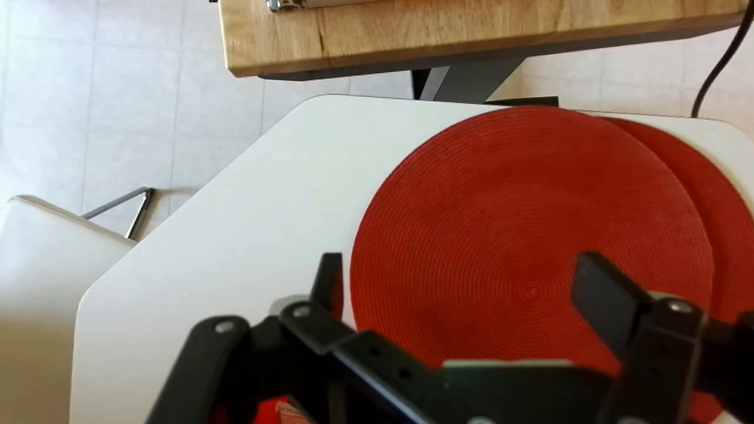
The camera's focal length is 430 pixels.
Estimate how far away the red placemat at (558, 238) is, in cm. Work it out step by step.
Actual span ≈ 36.1 cm
Edge pixels: (357, 232), (708, 243)
Span in pixels = √((708 - 357)² + (243 - 232)²) = 351 px
Depth = focal length × actual span / span in pixels = 430 × 36.1 / 351 = 44.2 cm
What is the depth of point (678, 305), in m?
0.117
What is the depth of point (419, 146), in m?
0.441
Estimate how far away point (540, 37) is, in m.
0.429
